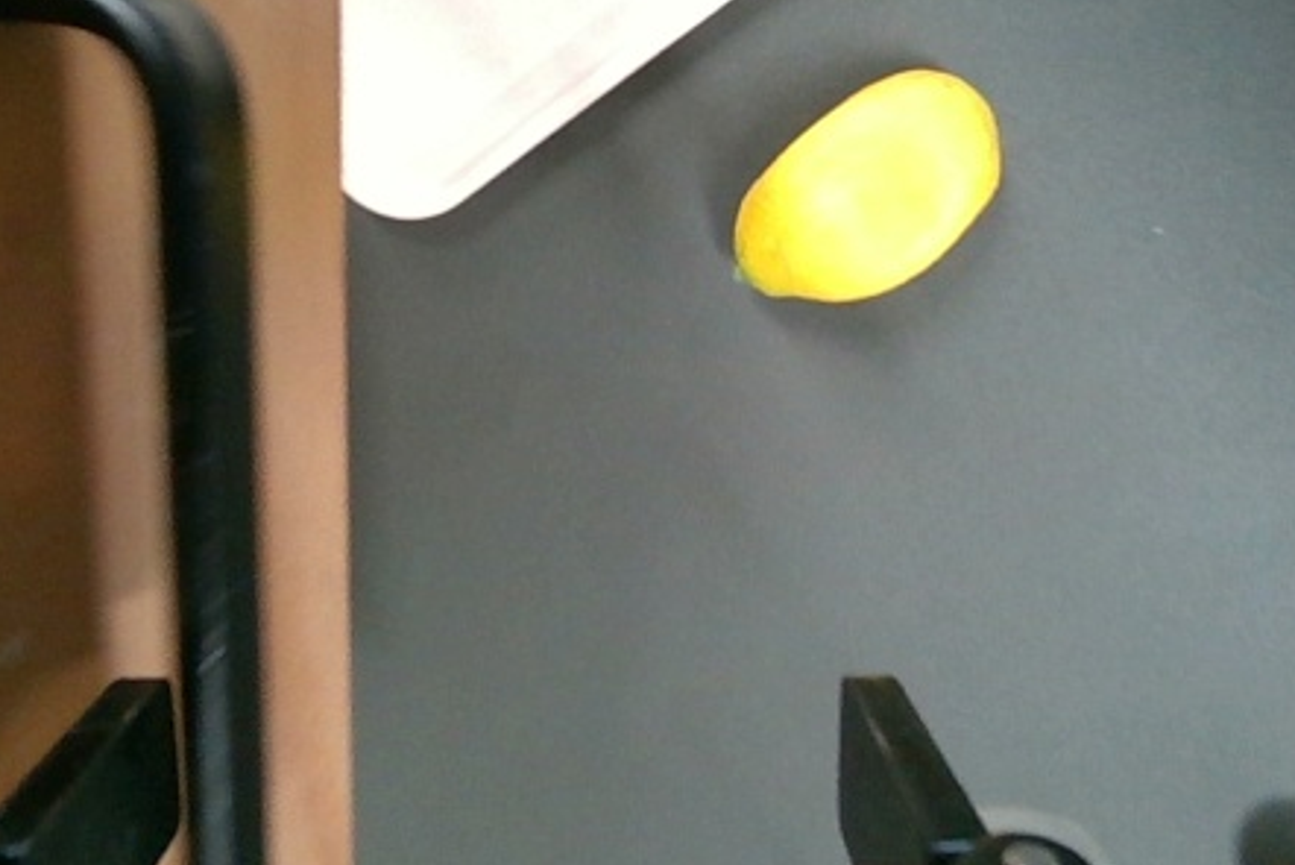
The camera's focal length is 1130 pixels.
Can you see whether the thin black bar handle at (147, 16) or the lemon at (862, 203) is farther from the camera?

lemon

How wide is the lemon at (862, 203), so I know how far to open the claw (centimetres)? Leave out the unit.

5.2

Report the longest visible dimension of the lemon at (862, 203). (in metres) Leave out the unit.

0.082

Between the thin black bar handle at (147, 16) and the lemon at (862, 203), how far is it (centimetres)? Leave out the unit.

23.8

